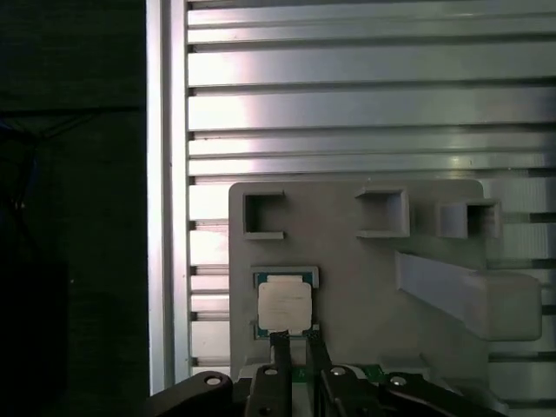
### What depth would a depth sensor at the camera report for the grey fixture at (365, 270) in cm?
Roughly 29.3 centimetres

### What depth would a depth sensor at the camera report for pixel (223, 379) in cm?
Roughly 10.3 centimetres

### What depth would a depth sensor at the camera report for pixel (56, 94) in cm?
Roughly 117.9 centimetres

### What depth would a depth sensor at the camera report for pixel (299, 259) in cm?
Roughly 29.5 centimetres

### What depth would a depth sensor at the camera report for pixel (458, 137) in cm?
Roughly 30.0 centimetres

### What depth would a depth sensor at the camera report for pixel (129, 364) in cm?
Roughly 111.9 centimetres

